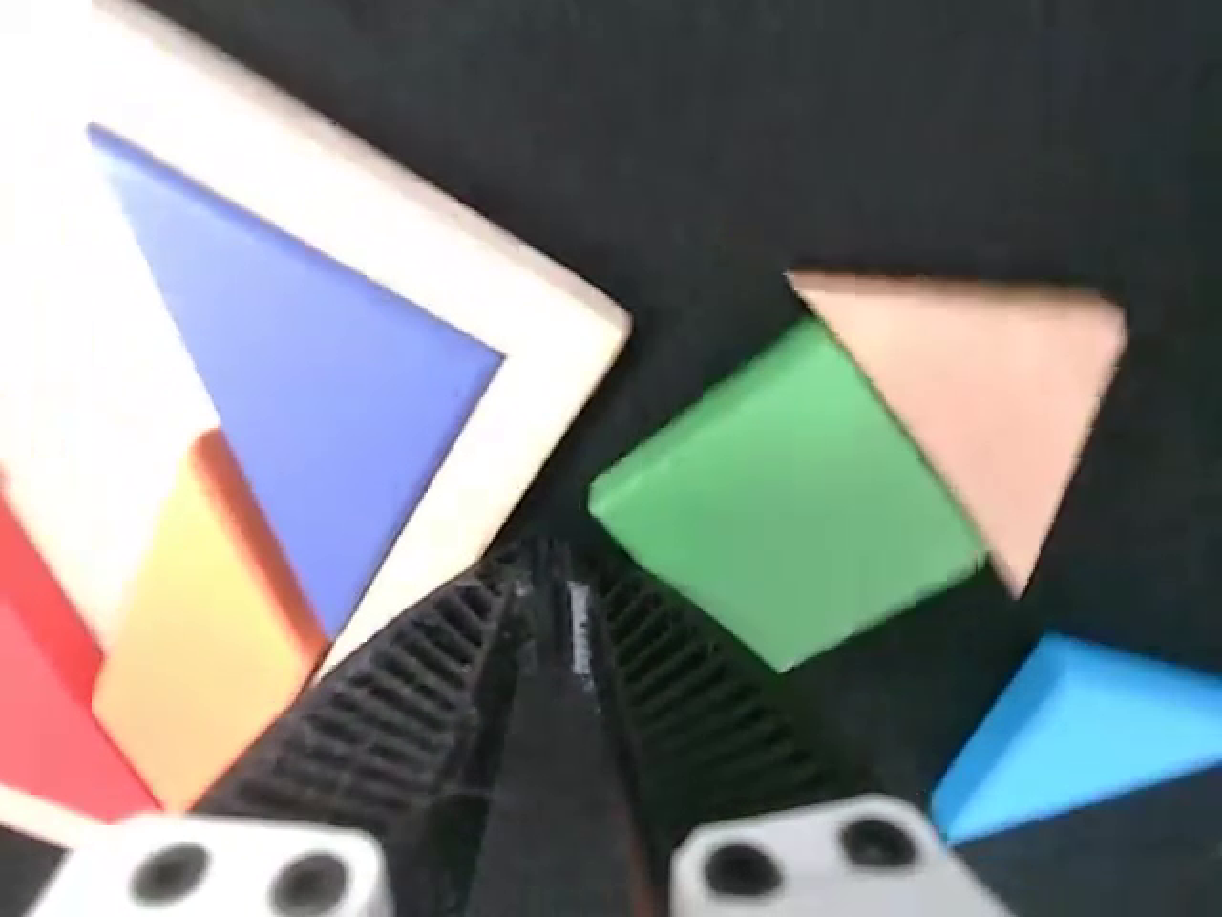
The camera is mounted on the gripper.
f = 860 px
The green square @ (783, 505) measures 3.6 centimeters across.
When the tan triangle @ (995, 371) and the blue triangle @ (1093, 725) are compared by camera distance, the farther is the blue triangle.
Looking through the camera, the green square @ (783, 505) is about 11.1 centimeters away.
